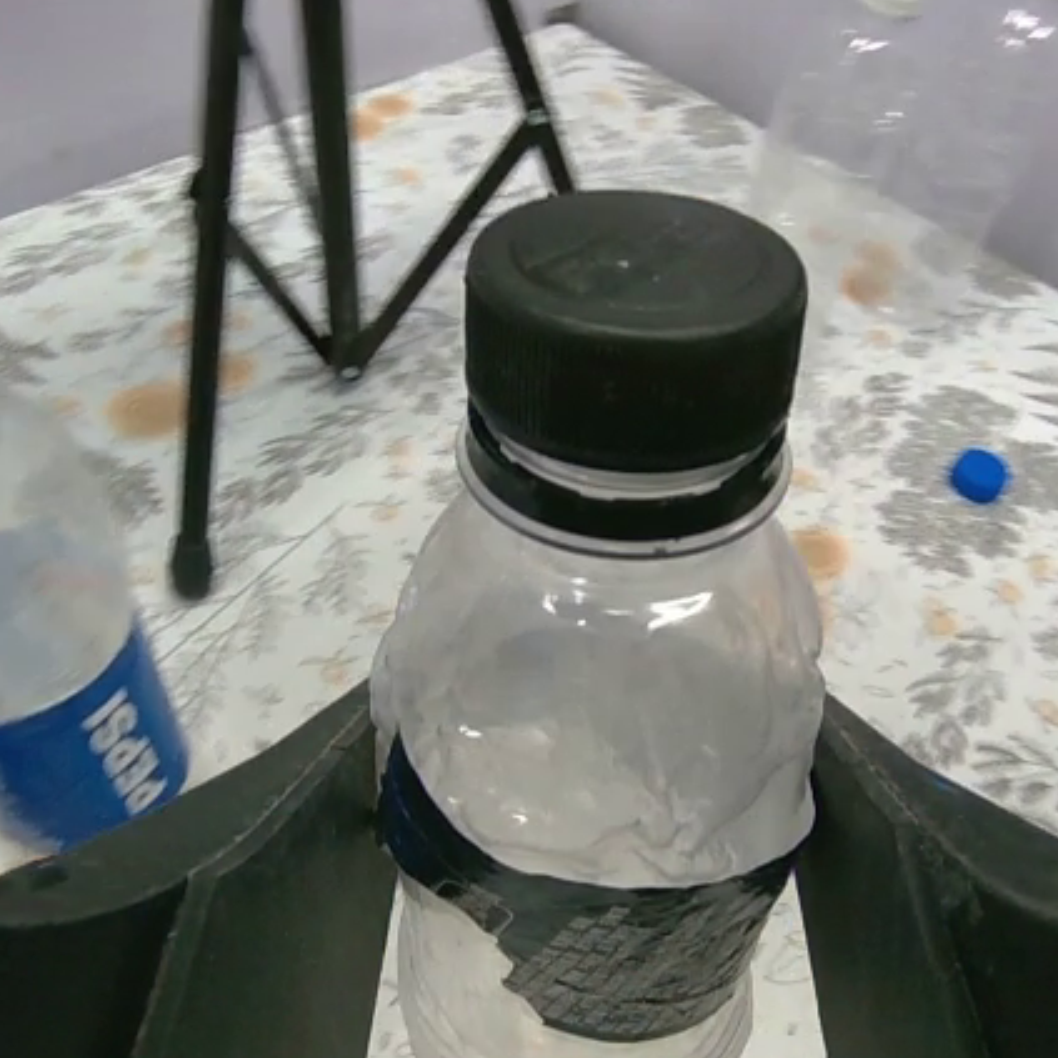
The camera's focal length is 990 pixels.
Question: Which of the black cap near (636, 318) or the bottle near (596, 681) sits with a smaller gap to the image's upper border?
Answer: the black cap

Question: Suppose a tracker confused the two and placed the black cap near (636, 318) at the blue cap near (981, 473)'s location. In the image, is its error toward the left or right?
Answer: right

Question: Which direction, right or left as seen in the image, should the bottle near (596, 681) be nudged to get it farther from the blue cap near (981, 473)?
Answer: left

Question: Cutting a taut straight cable from the camera to each object, which object, the blue cap near (981, 473) or the black cap near (636, 318), gets the longer cable?
Answer: the blue cap

